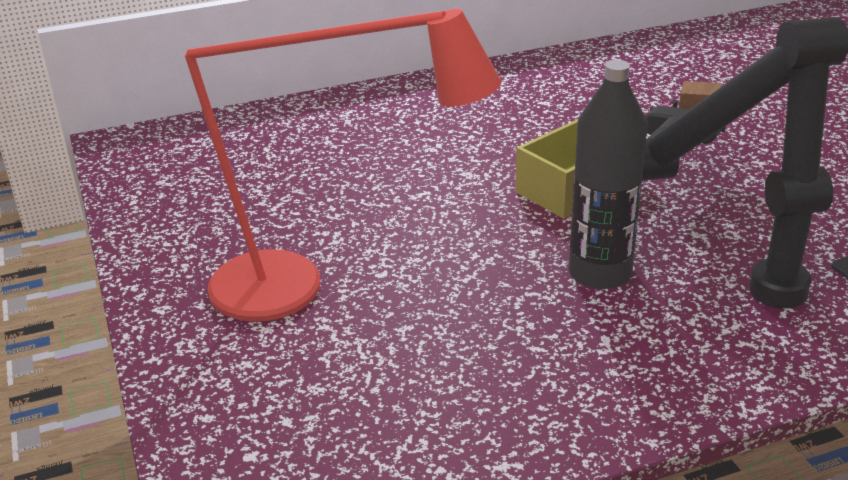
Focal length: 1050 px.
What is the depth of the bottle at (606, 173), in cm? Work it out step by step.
Real size ≈ 8.4 cm
Endpoints: (575, 171), (641, 177)
Size in the image = √((641 - 575)² + (177 - 171)²) = 66 px
Distance from the camera = focal length · real size / size in the image = 1050 · 8.4 / 66 = 133.6 cm
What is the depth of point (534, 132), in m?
1.80
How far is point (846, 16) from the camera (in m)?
2.18
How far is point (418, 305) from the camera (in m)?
1.41
